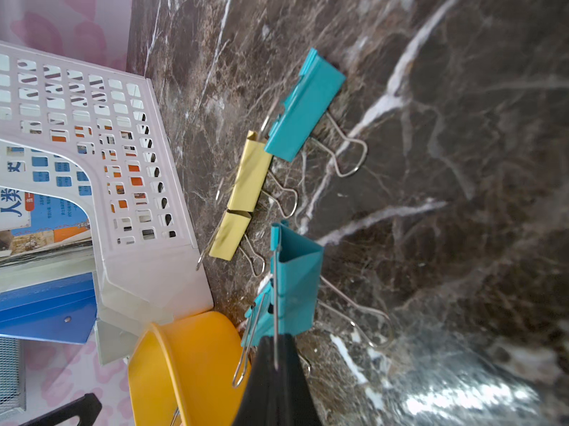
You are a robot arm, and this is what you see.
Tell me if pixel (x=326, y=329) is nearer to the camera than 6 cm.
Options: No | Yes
No
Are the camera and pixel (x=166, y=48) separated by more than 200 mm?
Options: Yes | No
Yes
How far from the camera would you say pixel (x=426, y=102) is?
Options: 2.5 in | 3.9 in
3.9 in
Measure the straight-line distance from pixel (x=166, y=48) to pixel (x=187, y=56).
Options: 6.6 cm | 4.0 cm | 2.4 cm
6.6 cm
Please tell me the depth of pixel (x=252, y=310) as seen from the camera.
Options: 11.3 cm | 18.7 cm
18.7 cm
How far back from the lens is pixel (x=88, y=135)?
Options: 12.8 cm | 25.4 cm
25.4 cm
